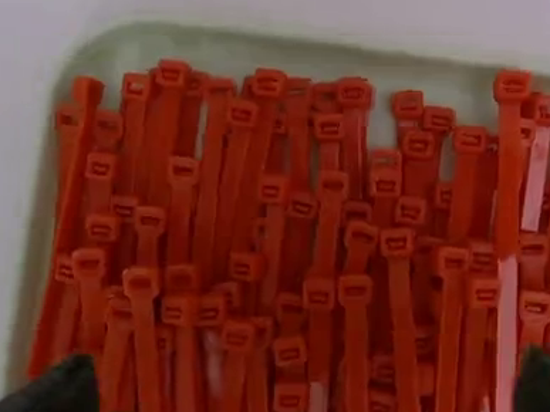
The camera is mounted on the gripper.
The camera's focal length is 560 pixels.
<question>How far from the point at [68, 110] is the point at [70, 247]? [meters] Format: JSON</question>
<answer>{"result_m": 0.042}</answer>
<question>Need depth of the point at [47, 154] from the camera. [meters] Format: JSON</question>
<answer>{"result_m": 0.173}</answer>
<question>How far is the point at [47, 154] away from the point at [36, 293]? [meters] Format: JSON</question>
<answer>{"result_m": 0.043}</answer>
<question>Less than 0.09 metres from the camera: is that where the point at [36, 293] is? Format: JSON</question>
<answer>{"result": false}</answer>
